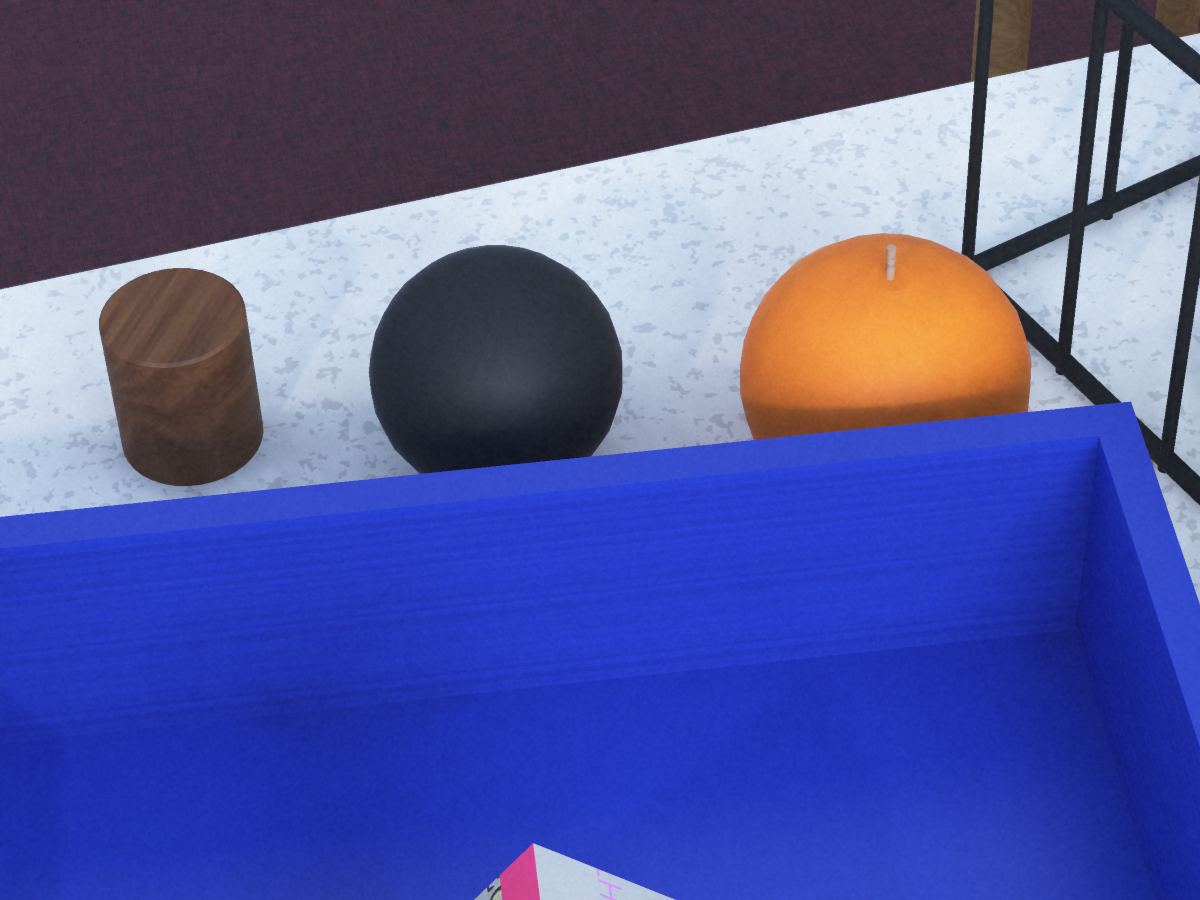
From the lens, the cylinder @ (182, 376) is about 82 centimeters away.
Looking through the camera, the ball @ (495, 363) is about 80 centimeters away.
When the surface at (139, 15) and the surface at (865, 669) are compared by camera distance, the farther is the surface at (139, 15).
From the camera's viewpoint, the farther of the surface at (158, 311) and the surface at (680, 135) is the surface at (680, 135).
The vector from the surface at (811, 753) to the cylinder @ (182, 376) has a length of 20 centimeters.
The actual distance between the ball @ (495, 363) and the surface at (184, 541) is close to 10 centimeters.
